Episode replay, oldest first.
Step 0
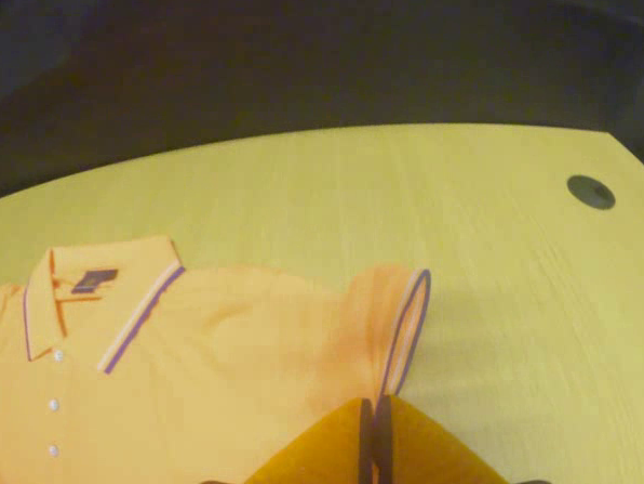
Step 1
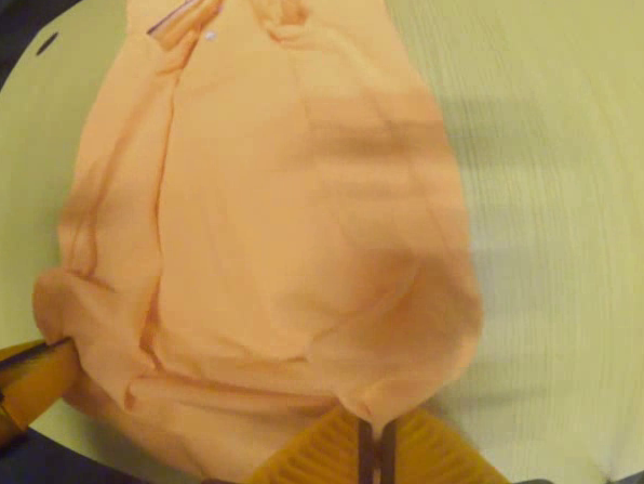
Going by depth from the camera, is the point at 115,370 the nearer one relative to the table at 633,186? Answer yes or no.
No.
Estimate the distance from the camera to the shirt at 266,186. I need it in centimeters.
17.4cm.
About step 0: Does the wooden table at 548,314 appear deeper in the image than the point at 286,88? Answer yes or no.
No.
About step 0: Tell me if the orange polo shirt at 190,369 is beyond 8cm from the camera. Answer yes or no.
Yes.
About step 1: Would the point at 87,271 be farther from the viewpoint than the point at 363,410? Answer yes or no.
Yes.
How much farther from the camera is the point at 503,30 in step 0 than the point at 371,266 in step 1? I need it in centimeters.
10.4cm.
